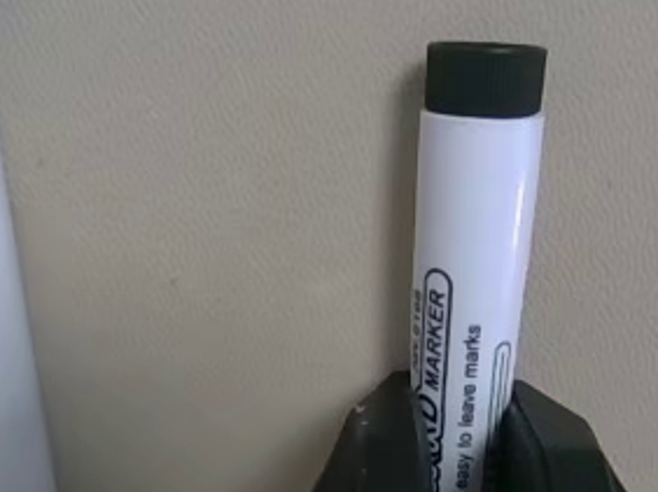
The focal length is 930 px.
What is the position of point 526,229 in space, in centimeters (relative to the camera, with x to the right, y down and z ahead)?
(2.6, -0.2, 12.4)

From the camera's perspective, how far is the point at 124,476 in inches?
5.90

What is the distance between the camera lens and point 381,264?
0.139 m

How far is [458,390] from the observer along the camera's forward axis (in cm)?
11.9

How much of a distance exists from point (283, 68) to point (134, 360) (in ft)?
0.162

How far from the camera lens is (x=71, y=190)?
0.136 meters

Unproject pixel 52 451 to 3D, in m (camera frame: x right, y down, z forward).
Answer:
(-0.045, 0.034, 0.149)

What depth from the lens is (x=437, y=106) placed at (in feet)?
0.410

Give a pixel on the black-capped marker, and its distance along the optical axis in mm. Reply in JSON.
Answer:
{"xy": [472, 243], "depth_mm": 121}

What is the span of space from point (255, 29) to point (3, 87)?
0.036 metres

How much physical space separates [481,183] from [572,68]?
0.080 ft

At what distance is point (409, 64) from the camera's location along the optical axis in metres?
0.133

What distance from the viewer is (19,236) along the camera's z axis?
5.47 inches

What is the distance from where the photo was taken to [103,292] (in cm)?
14.0

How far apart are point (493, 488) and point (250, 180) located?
0.055 meters
